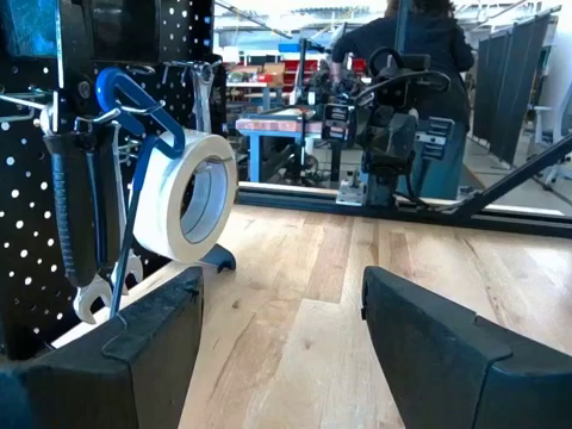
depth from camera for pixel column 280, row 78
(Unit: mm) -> 3986 mm.
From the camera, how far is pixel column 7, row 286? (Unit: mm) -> 278 mm.
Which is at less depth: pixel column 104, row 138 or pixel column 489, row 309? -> Pixel column 104, row 138.
